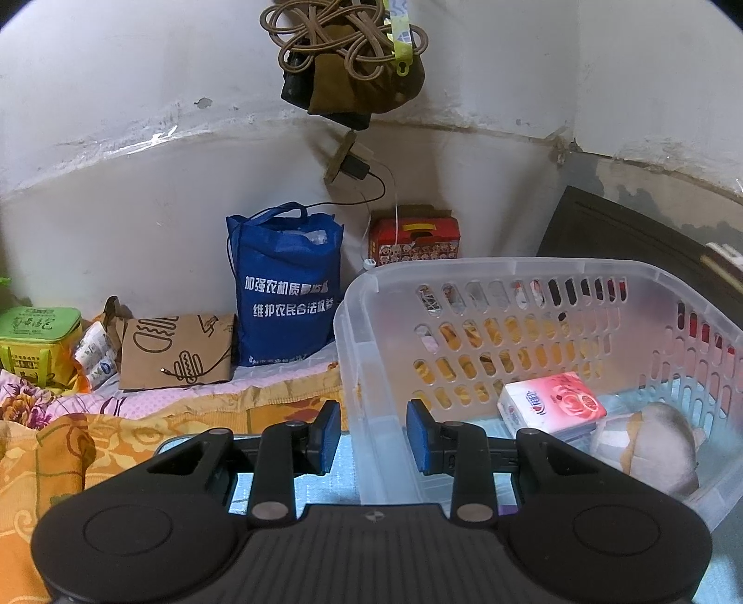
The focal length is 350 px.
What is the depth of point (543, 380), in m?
0.25
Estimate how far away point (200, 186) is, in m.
0.69
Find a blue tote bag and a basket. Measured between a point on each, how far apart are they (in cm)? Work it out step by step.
Blue tote bag: pixel (284, 263), depth ≈ 72.5 cm
Basket: pixel (439, 332), depth ≈ 22.3 cm
Offset in the image plane ≈ 27.8 cm
Depth offset = 72.5 − 22.3 = 50.2 cm
Straight-line distance = √(offset in the image plane² + depth offset²) = √(27.8² + 50.2²) = 57.4 cm
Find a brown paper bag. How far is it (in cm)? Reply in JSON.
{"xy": [189, 349], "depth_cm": 77.7}
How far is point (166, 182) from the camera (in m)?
0.65
